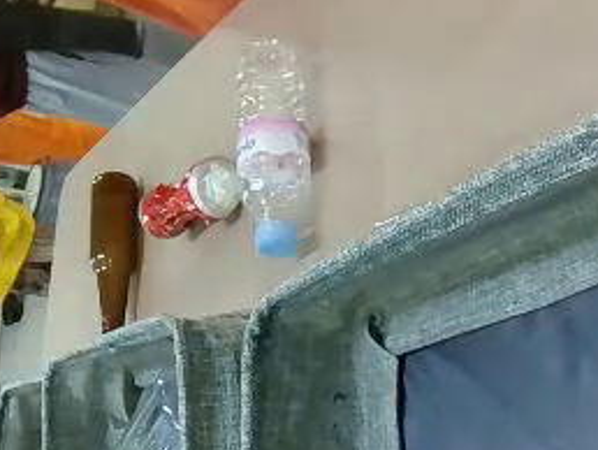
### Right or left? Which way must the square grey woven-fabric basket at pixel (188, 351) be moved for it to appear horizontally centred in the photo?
Right.

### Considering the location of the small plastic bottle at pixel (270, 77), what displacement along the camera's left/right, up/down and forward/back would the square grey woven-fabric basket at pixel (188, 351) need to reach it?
Right 61 millimeters, up 200 millimeters and forward 67 millimeters.

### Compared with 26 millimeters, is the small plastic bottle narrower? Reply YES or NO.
NO.

